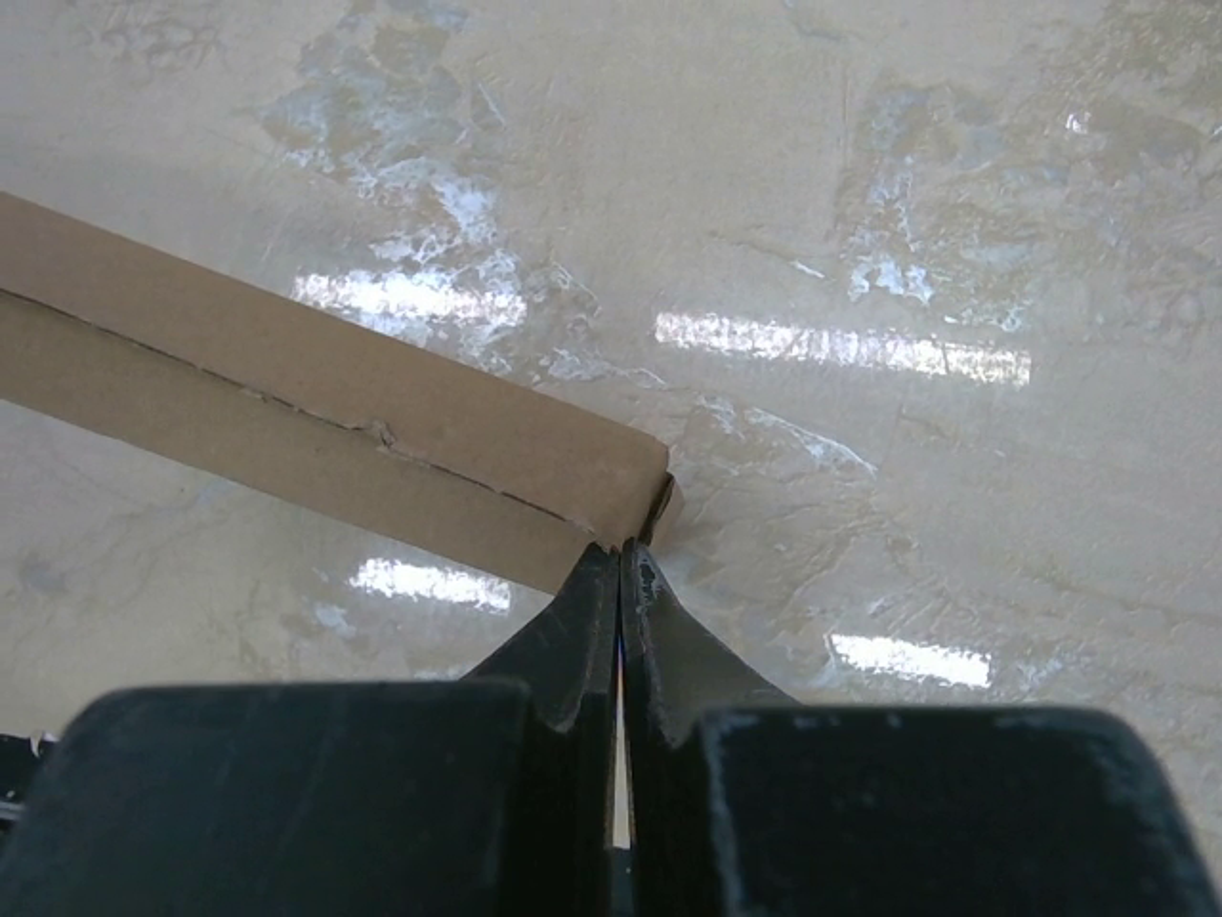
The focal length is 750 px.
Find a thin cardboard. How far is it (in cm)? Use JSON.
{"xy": [146, 348], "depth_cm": 16.1}
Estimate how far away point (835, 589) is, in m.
0.276
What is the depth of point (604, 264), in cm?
28.1
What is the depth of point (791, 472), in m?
0.276
